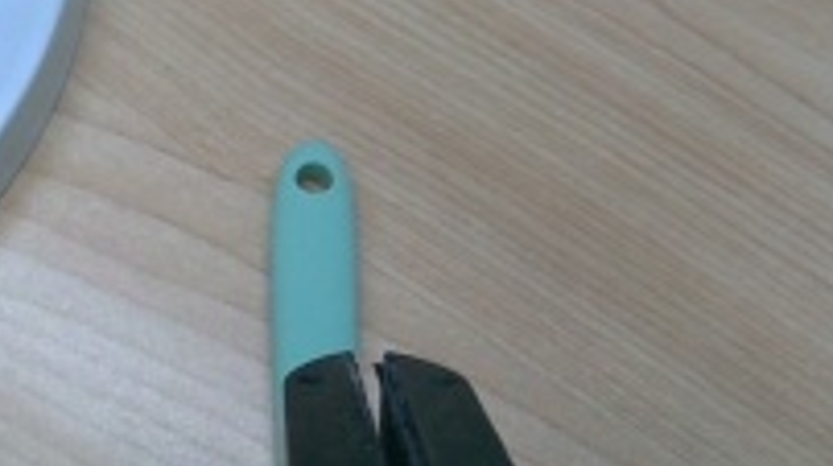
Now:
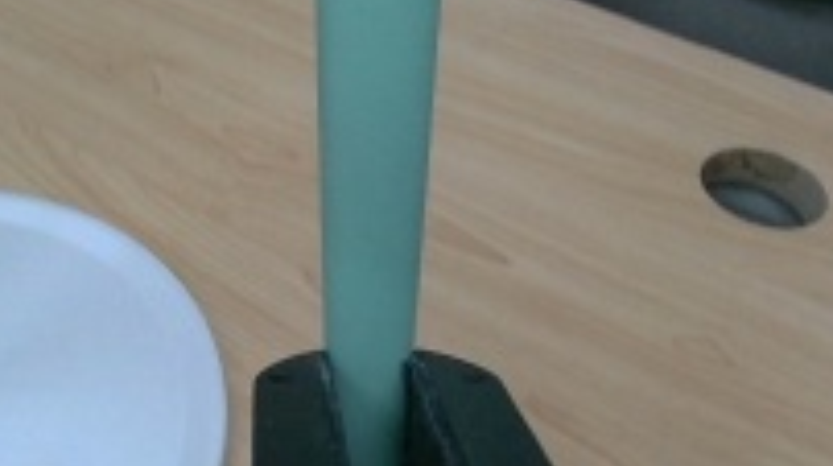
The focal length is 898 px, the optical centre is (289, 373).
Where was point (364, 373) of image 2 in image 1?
moved
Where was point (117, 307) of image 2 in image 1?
out of view
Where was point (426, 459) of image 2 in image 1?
on the gripper
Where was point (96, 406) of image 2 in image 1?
out of view
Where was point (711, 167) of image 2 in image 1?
out of view
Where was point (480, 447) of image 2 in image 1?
on the gripper
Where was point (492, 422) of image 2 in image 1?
on the gripper
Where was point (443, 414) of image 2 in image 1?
on the gripper
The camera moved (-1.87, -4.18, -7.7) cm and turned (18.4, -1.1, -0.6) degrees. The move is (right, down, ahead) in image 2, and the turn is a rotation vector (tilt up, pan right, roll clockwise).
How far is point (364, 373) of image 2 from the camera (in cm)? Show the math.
In image 1: it moved, so can't triangulate
Estimated depth ≈ 9.7 cm
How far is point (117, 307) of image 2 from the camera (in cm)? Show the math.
In image 1: out of view, so can't triangulate
Estimated depth ≈ 30.1 cm
